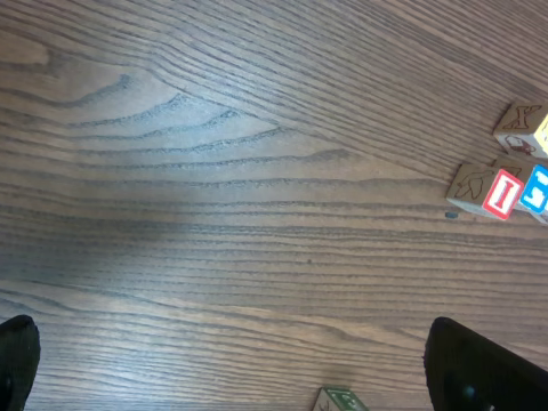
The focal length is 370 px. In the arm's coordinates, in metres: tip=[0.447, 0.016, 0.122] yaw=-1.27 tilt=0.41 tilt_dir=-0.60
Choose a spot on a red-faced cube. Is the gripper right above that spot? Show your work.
Red-faced cube: pixel (484, 192)
Spot straight below the gripper: (153, 219)
Error right in the picture ≈ 0.225 m
Error up in the picture ≈ 0.012 m
Picture right, in the arm's axes = (cos(yaw), sin(yaw)) = (cos(-1.27), sin(-1.27)) = (0.296, -0.955)
Picture up, in the arm's axes = (-sin(yaw), cos(yaw)) = (0.955, 0.296)
Move = error right * picture right + error up * picture up = 0.225 * (0.296, -0.955) + 0.012 * (0.955, 0.296) = (0.078, -0.211) m
New position = tip + move = (0.447, 0.016) + (0.078, -0.211) = (0.525, -0.195) m
Length of the move = sqrt(0.078^2 + (-0.211)^2) = 0.225 m
Lined up (within 0.02 m)? 0.225 >= 0.02, so no
